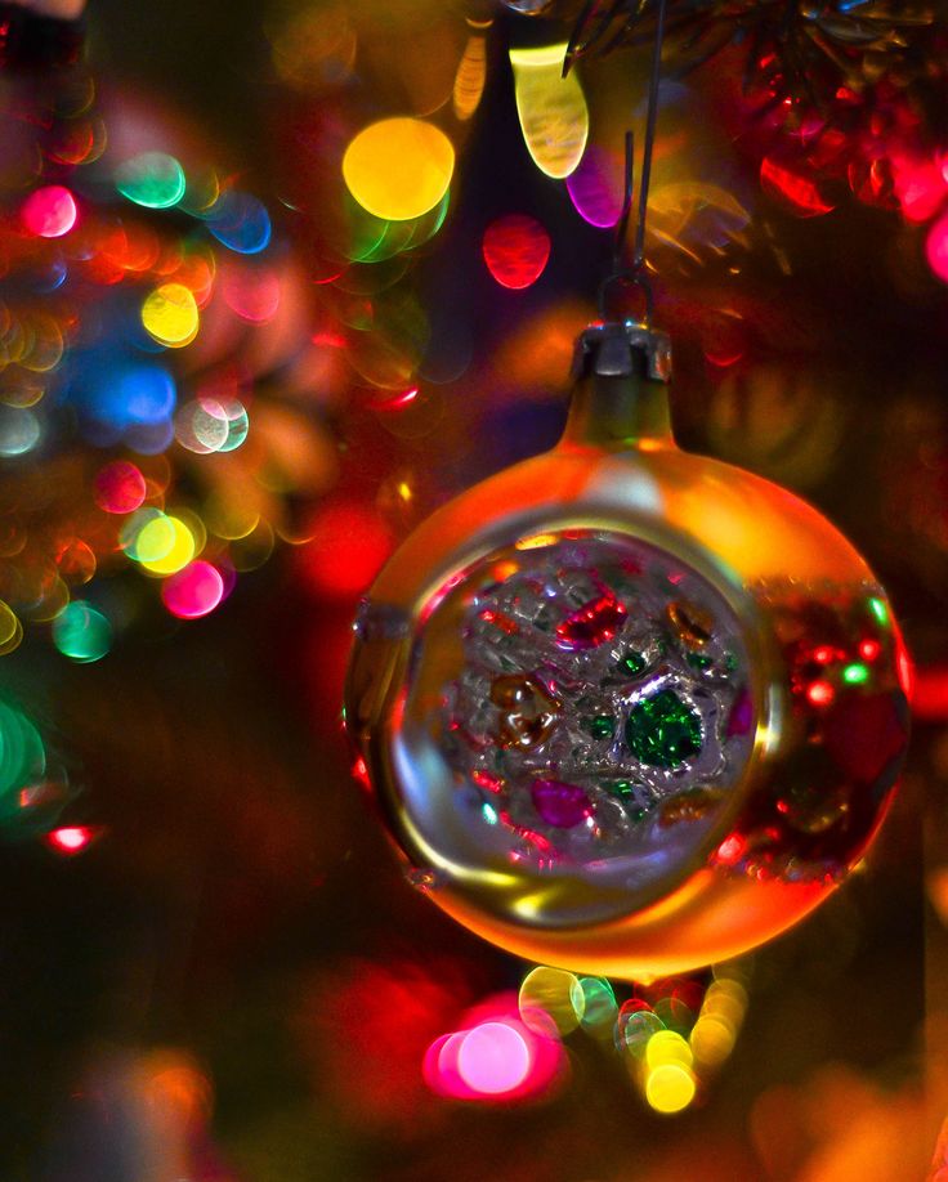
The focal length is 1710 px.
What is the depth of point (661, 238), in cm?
24.8
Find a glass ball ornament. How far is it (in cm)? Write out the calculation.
Position in the image: (625, 694)
Endpoints: (589, 328), (656, 972)
Size in pixels = √((656 − 589)² + (972 − 328)²) = 647 px
Real size ≈ 7.0 cm
Distance from the camera = focal length × real size ÷ size in pixels = 1710 × 7.0 ÷ 647 = 18.5 cm
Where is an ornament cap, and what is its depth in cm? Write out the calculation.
Position in the image: (620, 388)
Endpoints: (615, 450), (627, 321)
Size in pixels = √((627 − 615)² + (450 − 321)²) = 130 px
Real size ≈ 1.5 cm
Distance from the camera = focal length × real size ÷ size in pixels = 1710 × 1.5 ÷ 130 = 19.7 cm
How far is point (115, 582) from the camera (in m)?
0.255
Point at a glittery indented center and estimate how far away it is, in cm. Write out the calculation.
Position in the image: (594, 695)
Endpoints: (594, 863), (597, 533)
Size in pixels = √((597 − 594)² + (863 − 533)²) = 330 px
Real size ≈ 3.6 cm
Distance from the camera = focal length × real size ÷ size in pixels = 1710 × 3.6 ÷ 330 = 18.7 cm
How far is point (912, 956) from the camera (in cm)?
25.1
